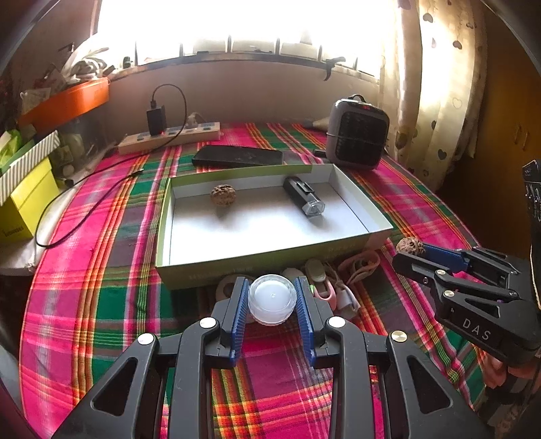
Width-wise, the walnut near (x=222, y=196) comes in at 0.030 m.
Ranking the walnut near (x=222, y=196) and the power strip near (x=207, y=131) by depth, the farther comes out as the power strip.
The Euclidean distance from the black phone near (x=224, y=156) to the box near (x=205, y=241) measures 0.194 m.
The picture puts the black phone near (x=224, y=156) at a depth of 0.346 m.
